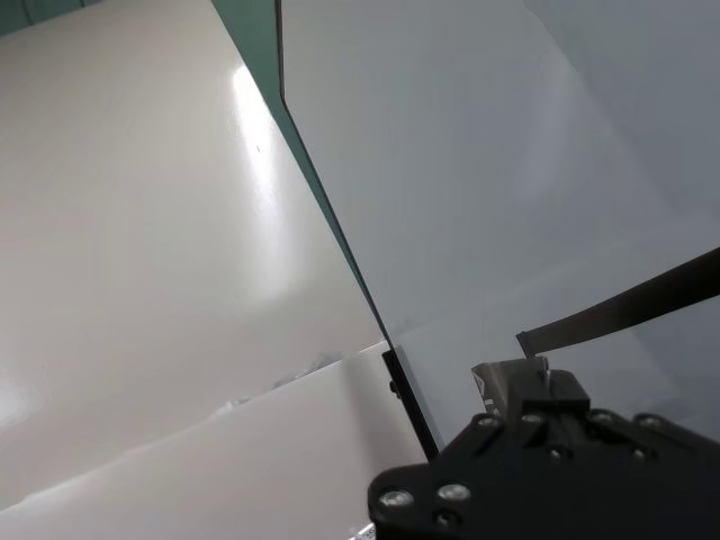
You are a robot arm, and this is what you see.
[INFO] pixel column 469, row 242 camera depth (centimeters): 48.8
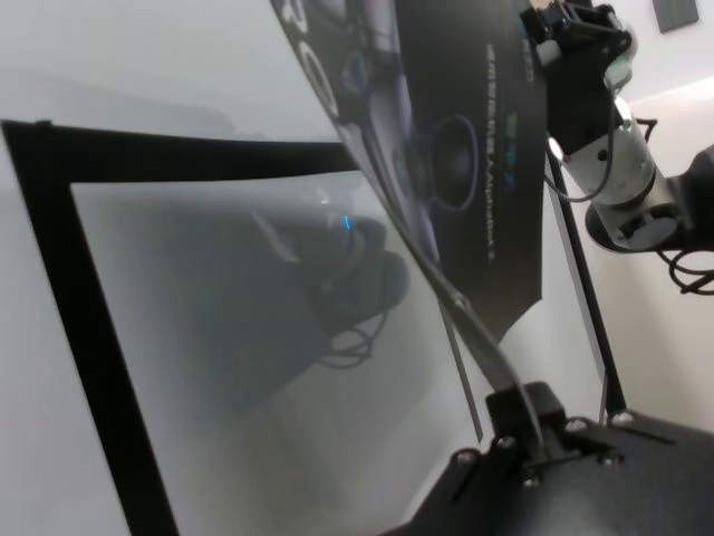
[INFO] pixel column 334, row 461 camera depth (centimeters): 27.8
